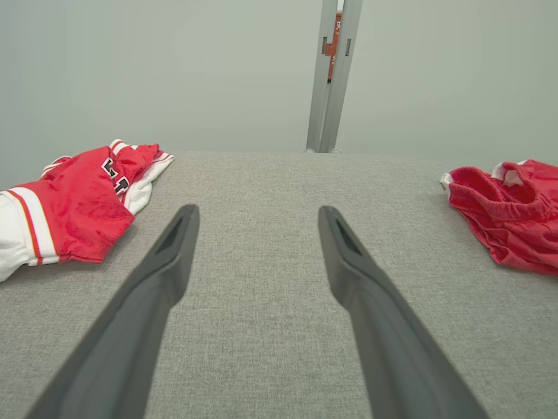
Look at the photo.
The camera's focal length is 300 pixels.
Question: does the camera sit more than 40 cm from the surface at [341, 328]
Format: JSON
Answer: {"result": false}

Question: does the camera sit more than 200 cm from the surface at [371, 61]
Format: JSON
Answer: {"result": false}

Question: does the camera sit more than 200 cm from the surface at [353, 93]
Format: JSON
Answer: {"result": false}

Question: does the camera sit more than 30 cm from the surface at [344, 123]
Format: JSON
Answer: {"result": true}

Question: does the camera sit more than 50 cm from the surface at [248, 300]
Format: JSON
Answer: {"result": false}

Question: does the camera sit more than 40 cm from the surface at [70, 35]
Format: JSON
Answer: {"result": true}

